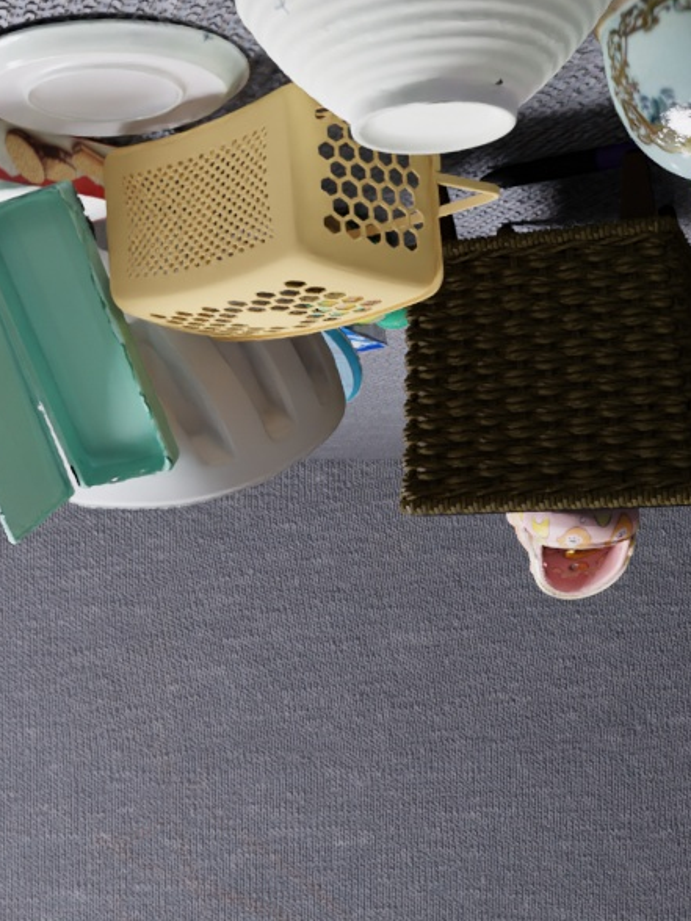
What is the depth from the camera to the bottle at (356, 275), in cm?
114.5
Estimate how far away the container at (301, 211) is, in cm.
82.6
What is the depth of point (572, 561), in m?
1.042
